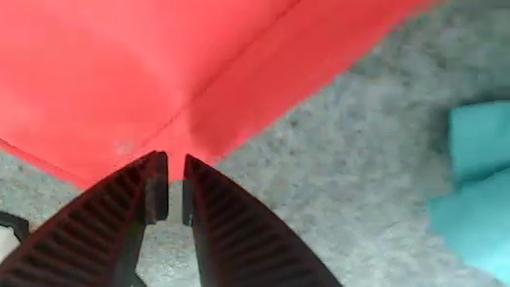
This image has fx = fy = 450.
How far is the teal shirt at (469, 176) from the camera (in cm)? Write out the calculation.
Actual size ≈ 5.0 cm
Edges: (469, 105), (469, 265)
Size in pixels = 265 − 105 = 160 px
Distance from the camera = focal length × actual size / size in pixels = 450 × 5.0 / 160 = 14.1 cm
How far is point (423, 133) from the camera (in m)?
0.15
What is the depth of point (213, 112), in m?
0.16
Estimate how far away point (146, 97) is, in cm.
16.2
